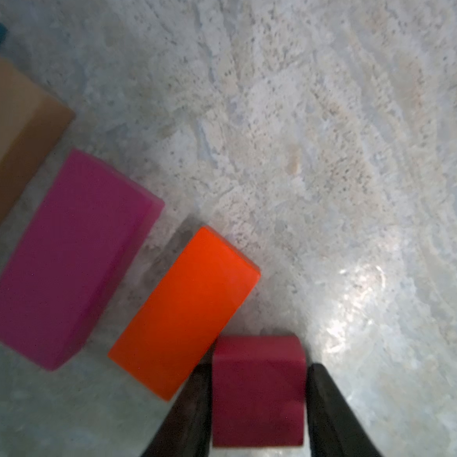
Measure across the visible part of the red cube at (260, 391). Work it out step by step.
Physical size ≈ 2.9 cm
Edges: (212, 391), (305, 391)
Apparent size = 305 − 212 = 93 px
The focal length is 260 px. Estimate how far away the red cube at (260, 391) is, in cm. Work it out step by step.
Depth = focal length × physical size / apparent size = 260 × 2.9 / 93 = 8.1 cm
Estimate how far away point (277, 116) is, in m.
0.093
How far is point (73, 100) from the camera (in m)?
0.089
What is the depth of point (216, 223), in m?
0.093
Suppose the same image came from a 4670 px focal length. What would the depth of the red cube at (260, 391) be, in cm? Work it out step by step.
Depth = focal length × physical size / apparent size = 4670 × 2.9 / 93 = 145.6 cm
